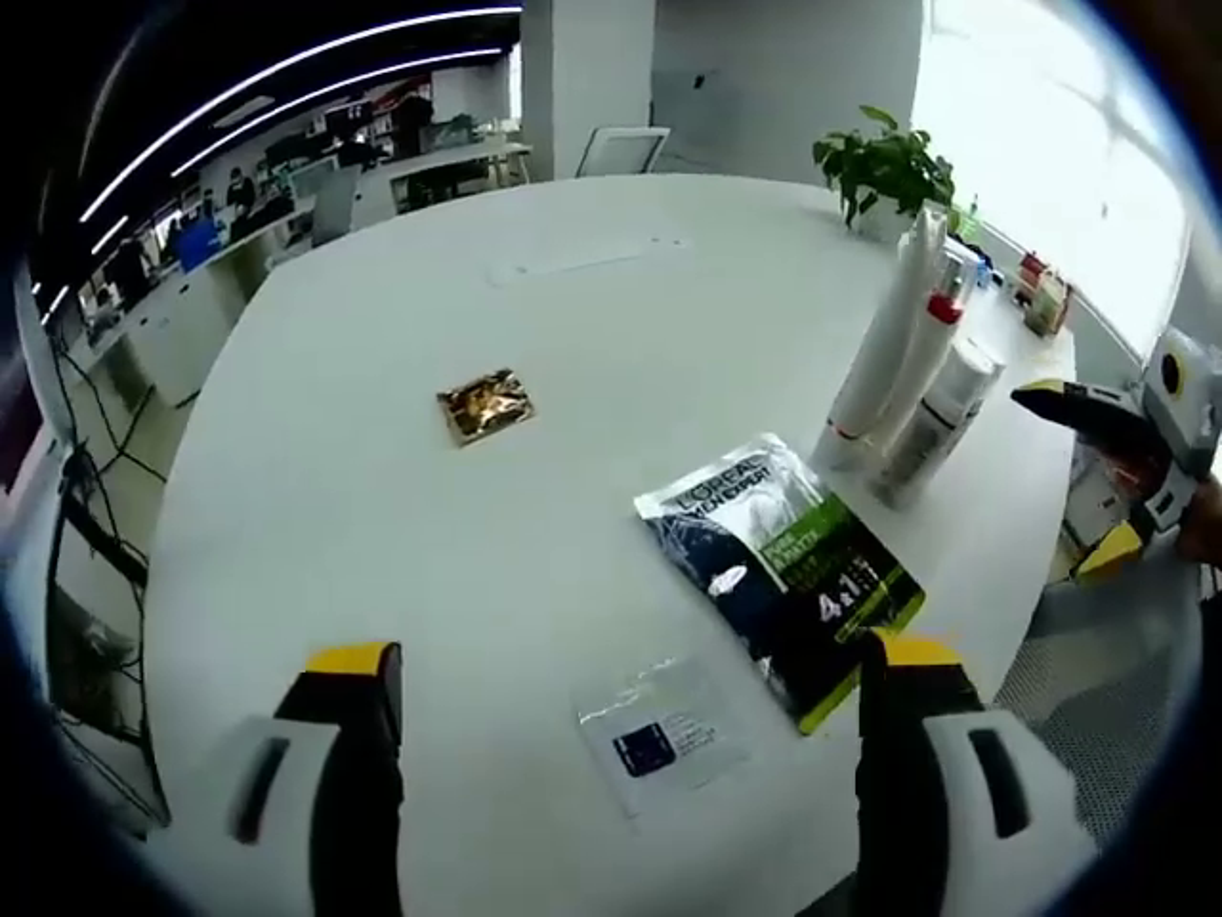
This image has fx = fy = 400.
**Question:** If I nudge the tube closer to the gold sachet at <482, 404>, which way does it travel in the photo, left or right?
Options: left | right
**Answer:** left

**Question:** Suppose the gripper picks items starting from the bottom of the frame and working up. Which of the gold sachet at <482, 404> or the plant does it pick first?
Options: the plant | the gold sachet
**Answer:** the gold sachet

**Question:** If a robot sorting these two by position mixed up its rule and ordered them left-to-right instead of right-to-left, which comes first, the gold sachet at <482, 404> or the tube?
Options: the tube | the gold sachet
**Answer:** the gold sachet

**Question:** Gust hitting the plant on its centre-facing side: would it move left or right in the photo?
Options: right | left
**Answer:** right

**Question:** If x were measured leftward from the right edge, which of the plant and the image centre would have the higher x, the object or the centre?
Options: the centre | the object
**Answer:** the centre

